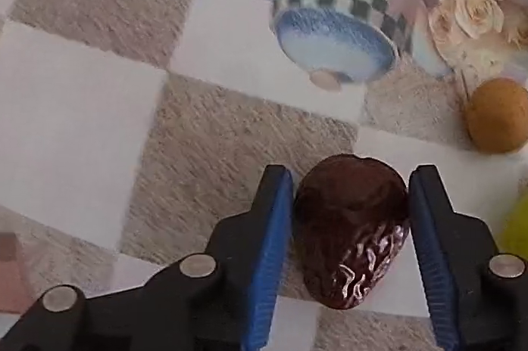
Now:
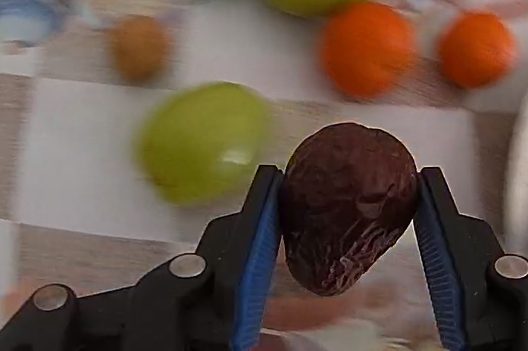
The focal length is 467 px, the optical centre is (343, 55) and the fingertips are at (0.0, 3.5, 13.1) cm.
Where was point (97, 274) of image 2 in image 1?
out of view
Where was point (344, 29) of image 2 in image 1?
out of view
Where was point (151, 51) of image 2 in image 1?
[526, 125]
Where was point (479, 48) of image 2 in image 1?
out of view
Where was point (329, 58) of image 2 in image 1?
out of view
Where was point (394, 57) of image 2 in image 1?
out of view
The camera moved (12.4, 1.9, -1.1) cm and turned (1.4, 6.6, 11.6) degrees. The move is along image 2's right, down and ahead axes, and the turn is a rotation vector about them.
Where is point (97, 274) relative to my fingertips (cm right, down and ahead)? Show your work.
Same point in image 1: out of view, so can't triangulate
Estimated depth ≈ 14.5 cm
Right of the camera ≈ -9.3 cm
Down from the camera ≈ 8.3 cm
Offset = (right, down, depth) - fingertips = (-9.3, 8.3, 14.5) - (0.0, 3.5, 13.1) = (-9.3, 4.8, 1.4) cm
Between the fingers? no
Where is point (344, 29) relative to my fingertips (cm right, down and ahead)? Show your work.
Same point in image 1: out of view, so can't triangulate
Estimated depth ≈ 18.2 cm
Right of the camera = (x - centre x) * depth / focal length = (344 - 343) * 18.2 / 467 = 0.0 cm
Down from the camera = (y - centre y) * depth / focal length = (29 - 55) * 18.2 / 467 = -1.0 cm
Offset = (right, down, depth) - fingertips = (0.0, -1.0, 18.2) - (0.0, 3.5, 13.1) = (0.0, -4.5, 5.1) cm
Between the fingers? no
